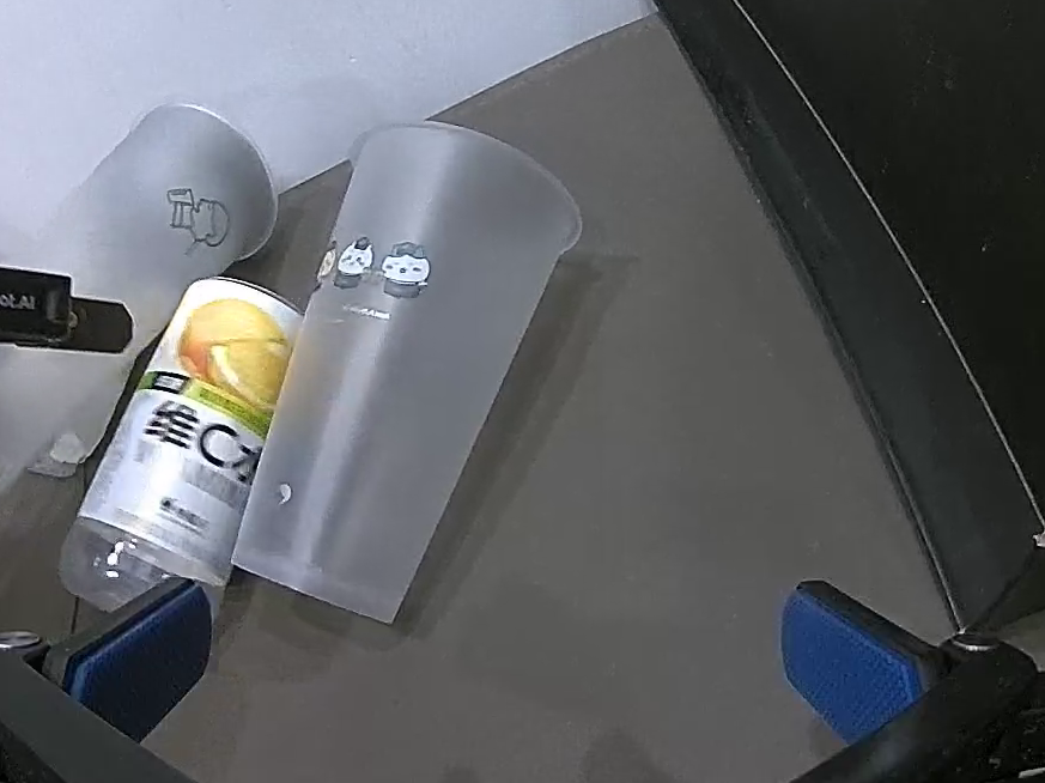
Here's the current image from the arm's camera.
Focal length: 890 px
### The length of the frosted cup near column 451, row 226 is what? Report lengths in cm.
15.1

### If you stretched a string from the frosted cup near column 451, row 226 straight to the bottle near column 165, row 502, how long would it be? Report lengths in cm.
13.0

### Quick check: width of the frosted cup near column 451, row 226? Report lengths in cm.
6.6

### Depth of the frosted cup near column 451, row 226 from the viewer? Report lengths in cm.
27.2

